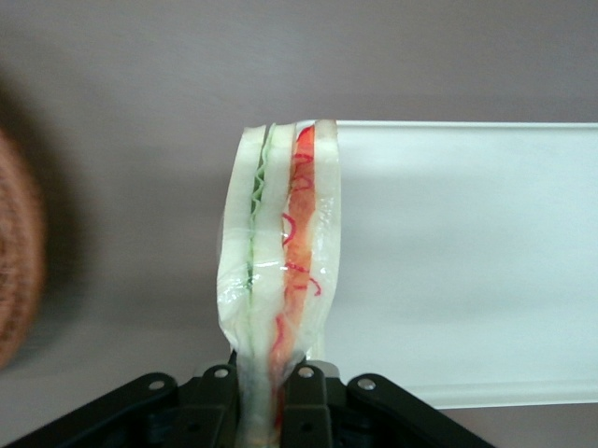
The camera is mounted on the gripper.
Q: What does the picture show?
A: A black gripper holds a clear-wrapped sandwich beside a white rectangular tray on a grey surface, with a round brown woven object at the left edge.
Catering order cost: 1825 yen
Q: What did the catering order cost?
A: The catering order cost 1825 yen.
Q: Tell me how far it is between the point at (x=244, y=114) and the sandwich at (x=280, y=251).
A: 16.4 cm
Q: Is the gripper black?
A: Yes, the gripper is black.
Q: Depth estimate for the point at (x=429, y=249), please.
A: 30.9 cm
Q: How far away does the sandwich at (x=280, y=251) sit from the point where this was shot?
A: 14.2 cm
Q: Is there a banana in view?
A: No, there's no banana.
